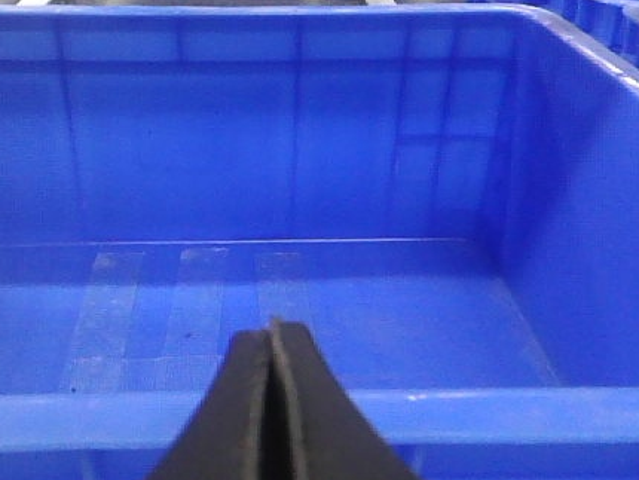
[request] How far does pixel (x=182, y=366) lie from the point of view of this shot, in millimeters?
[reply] 389 millimeters
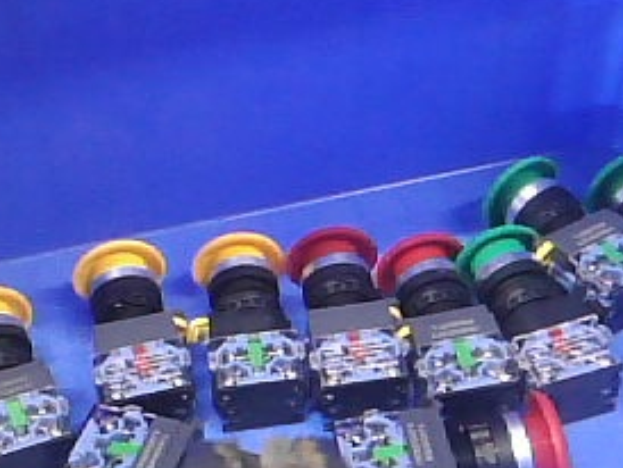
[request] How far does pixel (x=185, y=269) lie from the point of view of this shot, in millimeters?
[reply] 487 millimeters
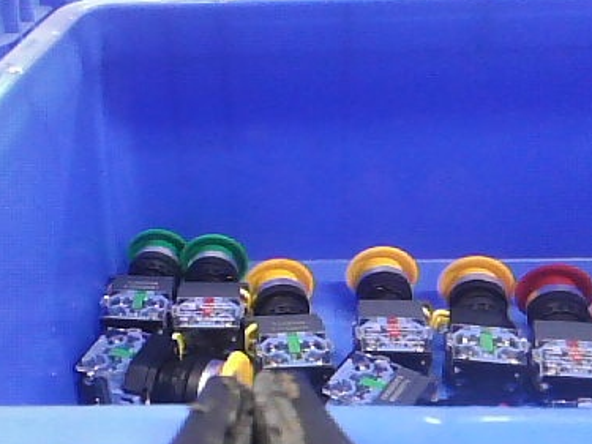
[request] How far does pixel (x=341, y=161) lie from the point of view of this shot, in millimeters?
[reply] 444 millimeters
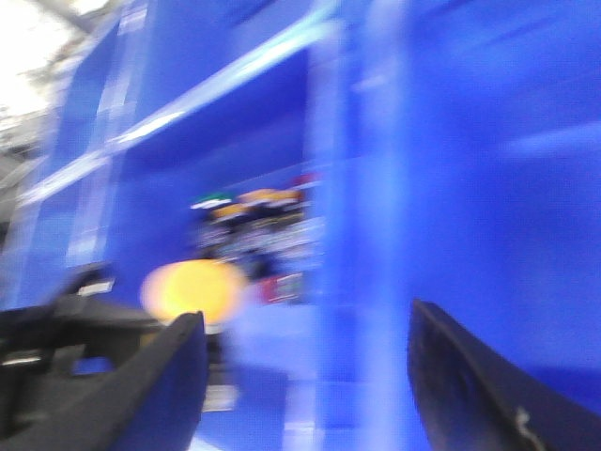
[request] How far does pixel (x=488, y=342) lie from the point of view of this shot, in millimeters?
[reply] 296 millimeters
